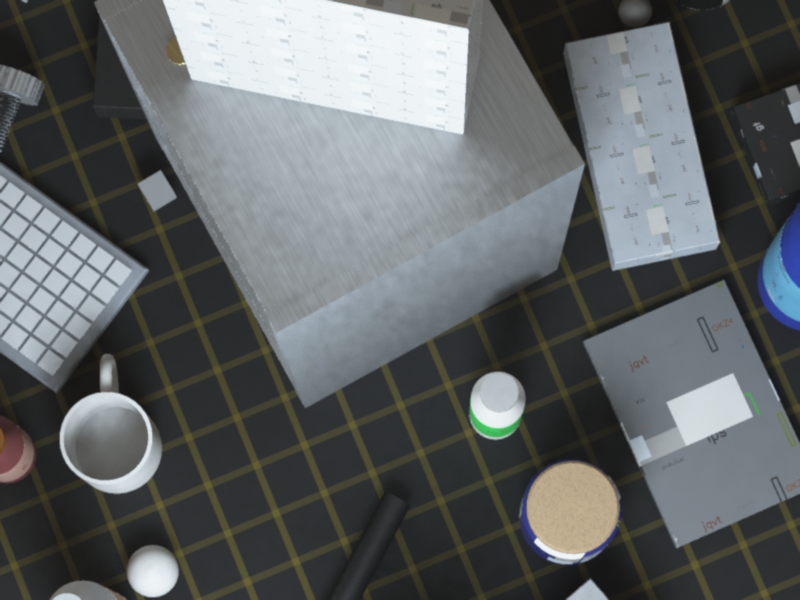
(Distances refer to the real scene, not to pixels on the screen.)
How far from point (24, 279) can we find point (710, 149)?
0.594 m

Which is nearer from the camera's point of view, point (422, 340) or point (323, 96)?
point (323, 96)

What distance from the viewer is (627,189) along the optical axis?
7.622 ft

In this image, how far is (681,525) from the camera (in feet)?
7.558

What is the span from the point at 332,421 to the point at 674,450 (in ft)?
0.945

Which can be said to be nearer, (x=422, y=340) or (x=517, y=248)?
(x=517, y=248)

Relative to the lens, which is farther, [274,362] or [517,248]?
[274,362]

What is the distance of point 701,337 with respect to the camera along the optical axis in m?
2.329

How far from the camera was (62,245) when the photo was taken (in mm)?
2345

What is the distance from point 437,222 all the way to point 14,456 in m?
0.502

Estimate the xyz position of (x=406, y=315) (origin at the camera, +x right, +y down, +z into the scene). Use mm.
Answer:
(5, 12, 2147)

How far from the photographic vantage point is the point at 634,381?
232.3 centimetres

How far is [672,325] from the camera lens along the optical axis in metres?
2.331

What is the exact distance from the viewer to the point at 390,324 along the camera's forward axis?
7.043ft

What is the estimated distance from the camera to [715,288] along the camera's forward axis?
2.335 metres

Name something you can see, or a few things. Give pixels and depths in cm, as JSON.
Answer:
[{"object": "cube", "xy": [157, 190], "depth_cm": 234.3}, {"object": "book", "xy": [698, 413], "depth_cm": 231.8}]

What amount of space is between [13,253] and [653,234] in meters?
0.540

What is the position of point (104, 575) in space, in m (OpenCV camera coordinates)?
(-0.247, 0.230, 2.314)
